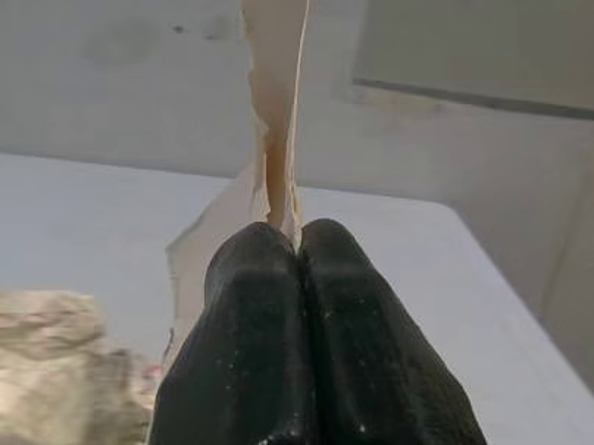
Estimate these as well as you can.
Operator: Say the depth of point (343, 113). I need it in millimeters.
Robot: 684 mm
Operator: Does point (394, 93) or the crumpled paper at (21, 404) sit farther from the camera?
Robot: point (394, 93)
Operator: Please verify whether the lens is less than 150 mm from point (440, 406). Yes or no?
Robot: yes
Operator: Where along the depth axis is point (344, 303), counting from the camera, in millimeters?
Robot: 72 mm
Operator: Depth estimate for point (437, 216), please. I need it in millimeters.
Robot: 682 mm
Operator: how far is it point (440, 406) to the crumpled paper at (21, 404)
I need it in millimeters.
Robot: 228 mm
